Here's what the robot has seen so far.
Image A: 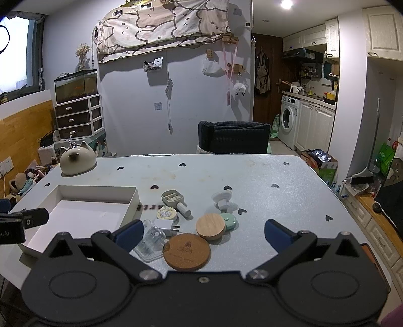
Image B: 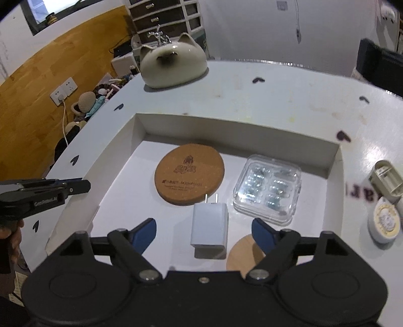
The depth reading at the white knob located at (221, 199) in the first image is 0.486 m.
